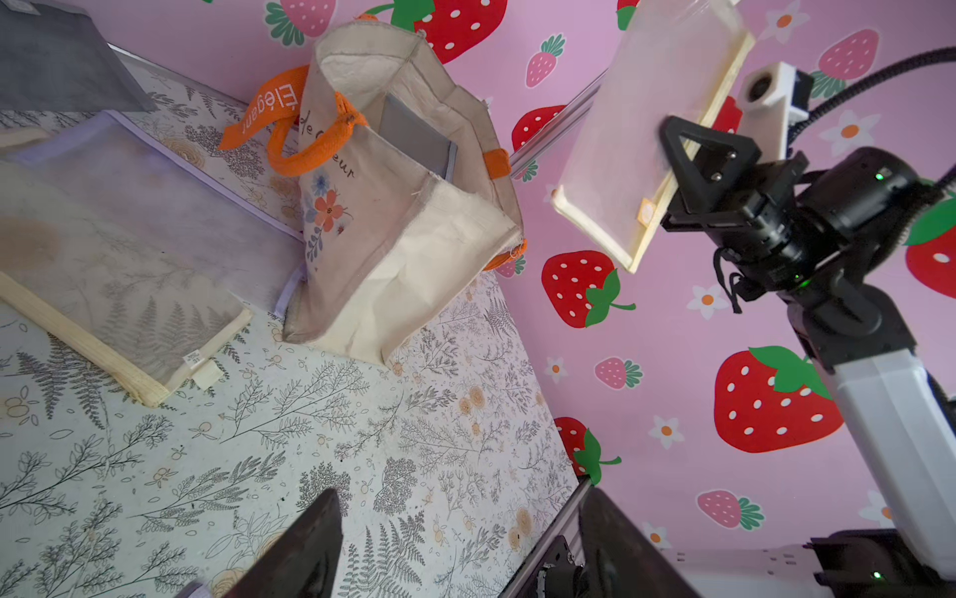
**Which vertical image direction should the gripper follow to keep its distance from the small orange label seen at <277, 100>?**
Down.

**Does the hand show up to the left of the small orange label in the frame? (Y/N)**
N.

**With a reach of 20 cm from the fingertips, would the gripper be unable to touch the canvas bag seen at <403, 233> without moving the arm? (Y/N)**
Y.

